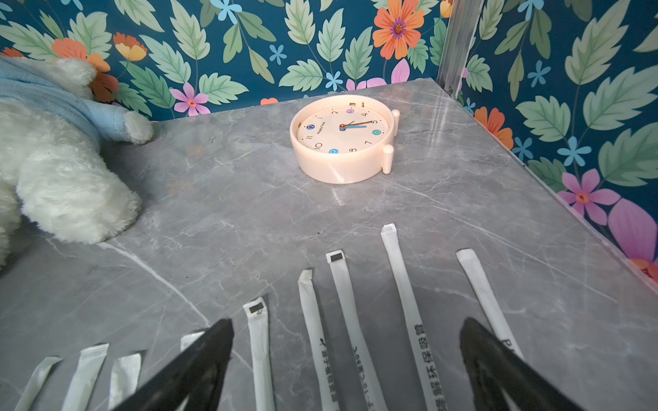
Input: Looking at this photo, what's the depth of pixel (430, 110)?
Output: Approximately 14.2 inches
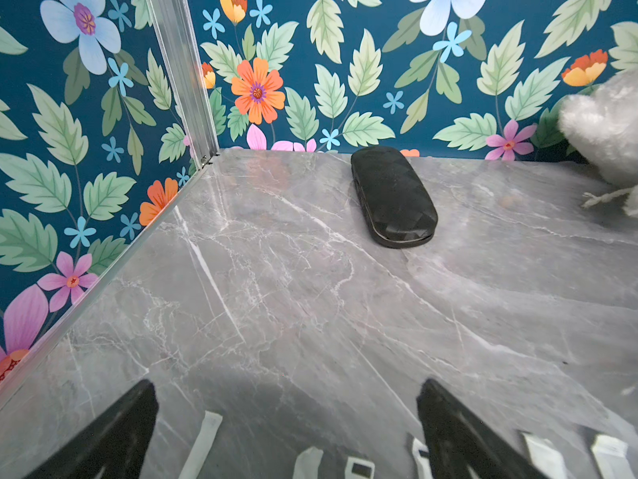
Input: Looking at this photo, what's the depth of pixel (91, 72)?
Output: Approximately 10.3 inches
